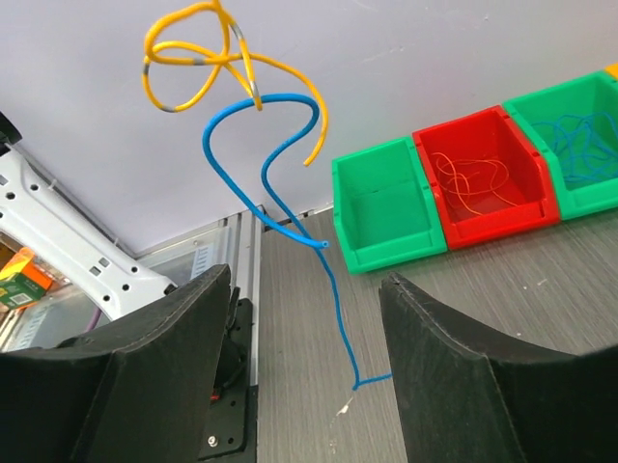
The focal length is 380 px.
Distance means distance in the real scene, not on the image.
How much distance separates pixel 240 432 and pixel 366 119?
46.6 cm

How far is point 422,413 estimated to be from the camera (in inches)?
3.72

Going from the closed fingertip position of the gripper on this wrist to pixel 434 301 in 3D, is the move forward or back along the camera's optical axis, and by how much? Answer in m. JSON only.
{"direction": "back", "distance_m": 0.042}

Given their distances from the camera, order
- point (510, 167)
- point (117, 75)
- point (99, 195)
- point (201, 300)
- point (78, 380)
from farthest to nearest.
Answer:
point (99, 195)
point (117, 75)
point (510, 167)
point (201, 300)
point (78, 380)

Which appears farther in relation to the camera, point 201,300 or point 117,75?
point 117,75

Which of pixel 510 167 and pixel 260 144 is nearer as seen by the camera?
pixel 510 167

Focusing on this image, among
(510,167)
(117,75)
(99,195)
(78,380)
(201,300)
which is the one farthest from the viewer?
(99,195)

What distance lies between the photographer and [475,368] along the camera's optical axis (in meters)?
0.065

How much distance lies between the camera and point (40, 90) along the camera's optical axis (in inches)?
21.36

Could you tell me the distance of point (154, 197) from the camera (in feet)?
2.220

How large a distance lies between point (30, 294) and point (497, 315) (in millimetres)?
847

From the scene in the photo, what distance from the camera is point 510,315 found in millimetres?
383

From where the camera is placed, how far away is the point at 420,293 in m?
0.114

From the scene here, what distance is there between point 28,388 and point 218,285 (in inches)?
3.30

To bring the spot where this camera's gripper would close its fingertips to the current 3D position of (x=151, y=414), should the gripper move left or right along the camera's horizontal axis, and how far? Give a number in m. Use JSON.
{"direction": "left", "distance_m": 0.030}

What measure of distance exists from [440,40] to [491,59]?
0.084 metres

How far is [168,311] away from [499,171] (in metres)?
0.524

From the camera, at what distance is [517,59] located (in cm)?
54.2

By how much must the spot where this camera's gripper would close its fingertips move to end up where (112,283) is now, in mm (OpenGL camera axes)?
(-177, -29, -191)

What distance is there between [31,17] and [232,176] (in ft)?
1.098

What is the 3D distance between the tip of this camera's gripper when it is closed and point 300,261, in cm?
40.7

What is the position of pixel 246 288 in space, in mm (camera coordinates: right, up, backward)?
(-94, -86, -560)

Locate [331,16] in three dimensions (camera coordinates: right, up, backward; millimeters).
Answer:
(28, 284, -497)

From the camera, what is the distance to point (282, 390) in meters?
0.425

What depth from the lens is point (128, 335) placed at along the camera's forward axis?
0.080m

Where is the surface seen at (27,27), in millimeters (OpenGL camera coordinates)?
(-370, 267, -490)

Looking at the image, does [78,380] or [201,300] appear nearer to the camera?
[78,380]
